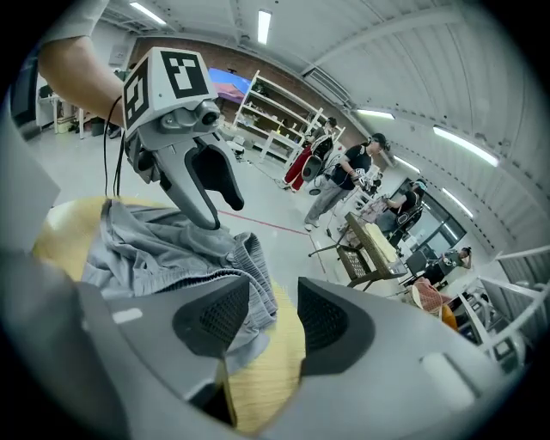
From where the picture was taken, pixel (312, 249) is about 5 ft away.
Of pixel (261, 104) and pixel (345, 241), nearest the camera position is pixel (345, 241).
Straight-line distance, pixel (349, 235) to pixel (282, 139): 8 ft.
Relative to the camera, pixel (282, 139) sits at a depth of 9 ft.
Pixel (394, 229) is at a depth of 5 ft.
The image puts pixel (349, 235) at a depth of 7 ft.
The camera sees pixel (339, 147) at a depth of 12 ft.
